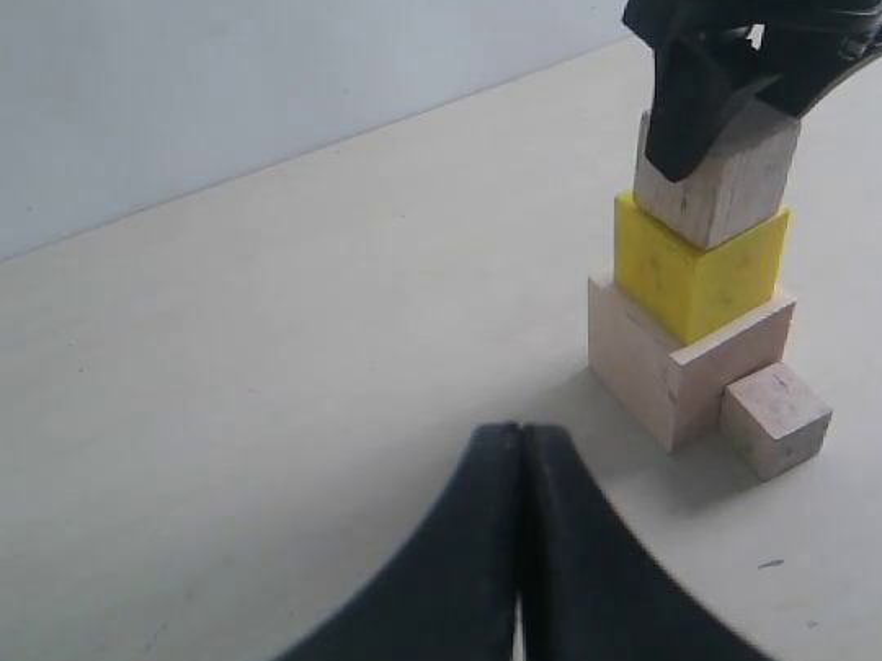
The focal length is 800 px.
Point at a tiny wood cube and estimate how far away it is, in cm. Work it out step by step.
Location: (775, 420)
Edges: (740, 380), (807, 458)
Size in pixels = sqrt((807 - 740)^2 + (458 - 380)^2) = 103 px
Actual size: about 5.6 cm
Distance from the camera = focal length * actual size / size in pixels = 800 * 5.6 / 103 = 43.5 cm
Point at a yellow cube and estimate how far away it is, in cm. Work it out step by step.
Location: (694, 289)
Edges: (616, 264), (774, 279)
Size in pixels = sqrt((774 - 616)^2 + (279 - 264)^2) = 159 px
Actual size: about 7.9 cm
Distance from the camera = focal length * actual size / size in pixels = 800 * 7.9 / 159 = 39.7 cm
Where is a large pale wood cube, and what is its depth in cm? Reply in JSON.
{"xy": [670, 381], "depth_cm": 41.2}
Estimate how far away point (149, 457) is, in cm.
47.4
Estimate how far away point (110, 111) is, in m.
0.582
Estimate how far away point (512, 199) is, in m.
0.626
